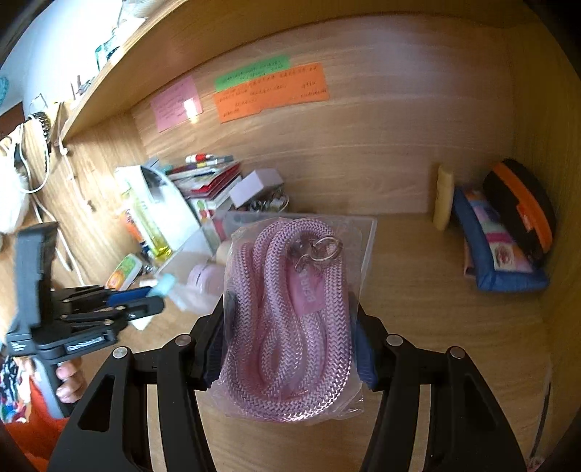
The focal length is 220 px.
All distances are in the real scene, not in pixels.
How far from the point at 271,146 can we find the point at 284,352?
354 mm

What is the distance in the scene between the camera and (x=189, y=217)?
0.358 m

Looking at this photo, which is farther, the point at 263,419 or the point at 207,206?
the point at 207,206

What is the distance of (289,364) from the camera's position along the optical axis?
93 mm

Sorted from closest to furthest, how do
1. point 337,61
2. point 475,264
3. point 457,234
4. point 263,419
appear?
1. point 263,419
2. point 475,264
3. point 337,61
4. point 457,234

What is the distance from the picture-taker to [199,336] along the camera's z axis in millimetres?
80

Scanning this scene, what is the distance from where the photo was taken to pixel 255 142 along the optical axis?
37.5cm

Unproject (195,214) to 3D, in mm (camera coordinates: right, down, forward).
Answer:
(-165, -48, 382)

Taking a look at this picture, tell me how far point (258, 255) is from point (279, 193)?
0.285 metres

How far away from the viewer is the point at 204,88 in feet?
1.066

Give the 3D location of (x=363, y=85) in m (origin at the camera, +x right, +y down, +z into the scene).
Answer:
(0.112, -0.227, 0.254)

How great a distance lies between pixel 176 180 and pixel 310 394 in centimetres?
40.3

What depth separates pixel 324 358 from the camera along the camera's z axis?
0.089 meters

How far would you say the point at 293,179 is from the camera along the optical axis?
1.310 ft

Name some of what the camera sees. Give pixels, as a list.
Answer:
- coiled pink rope [291,320]
- orange-black case [523,203]
- blue pouch [497,254]

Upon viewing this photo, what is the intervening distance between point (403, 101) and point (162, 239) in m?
0.514

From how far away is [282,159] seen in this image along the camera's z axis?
380 millimetres

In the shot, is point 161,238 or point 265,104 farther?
point 161,238
